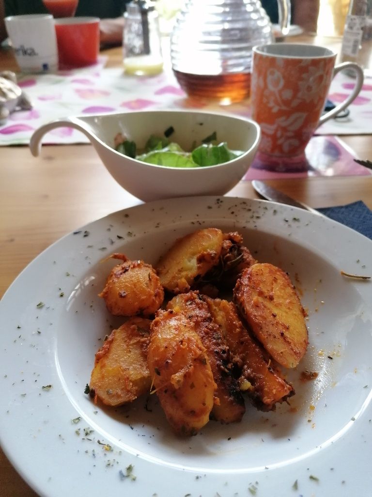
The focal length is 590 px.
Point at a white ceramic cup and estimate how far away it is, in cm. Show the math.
Location: (34, 41)
Opposite edges: (23, 15), (46, 72)
Span in pixels = sqrt((46 - 23)^2 + (72 - 15)^2) = 61 px
Physical span: about 8.3 cm
Depth = focal length * physical span / span in pixels = 590 * 8.3 / 61 = 80.3 cm
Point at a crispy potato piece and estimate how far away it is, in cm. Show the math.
Location: (214, 355)
Opposite edges: (189, 292), (239, 421)
Span in pixels = sqrt((239 - 189)^2 + (421 - 292)^2) = 138 px
Physical span: about 8.3 cm
Depth = focal length * physical span / span in pixels = 590 * 8.3 / 138 = 35.5 cm
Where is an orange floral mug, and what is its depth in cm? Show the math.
Location: (293, 97)
Opposite edges: (273, 167), (309, 45)
Span in pixels = sqrt((309 - 273)^2 + (167 - 45)^2) = 127 px
Physical span: about 11.6 cm
Depth = focal length * physical span / span in pixels = 590 * 11.6 / 127 = 53.9 cm
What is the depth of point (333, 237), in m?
0.418
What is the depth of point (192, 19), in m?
0.670
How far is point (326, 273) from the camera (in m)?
0.410
